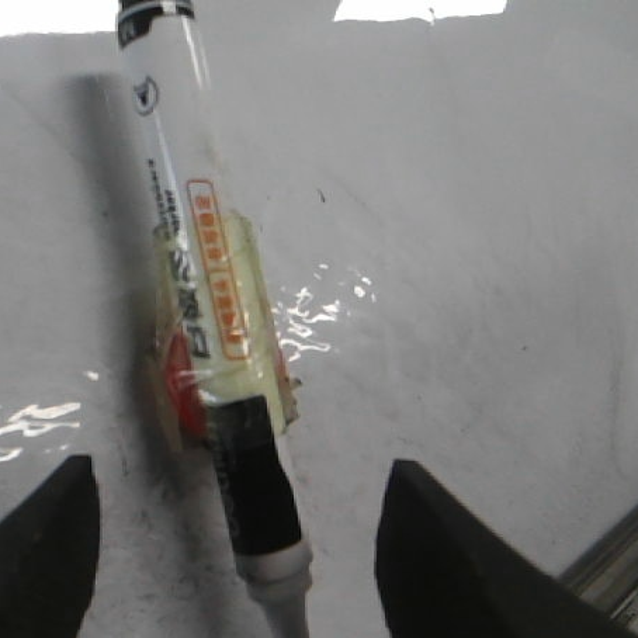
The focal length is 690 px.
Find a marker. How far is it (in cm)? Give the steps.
Pixel: (221, 361)
Opposite edges: (157, 351), (272, 322)
Apparent size = √((272 − 157)² + (351 − 322)²) = 119 px
Real size ≈ 2.3 cm
Distance from the camera = focal length × real size ÷ apparent size = 690 × 2.3 ÷ 119 = 13.3 cm
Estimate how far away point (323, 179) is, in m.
0.173
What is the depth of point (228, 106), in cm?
15.8
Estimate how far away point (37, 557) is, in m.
0.081
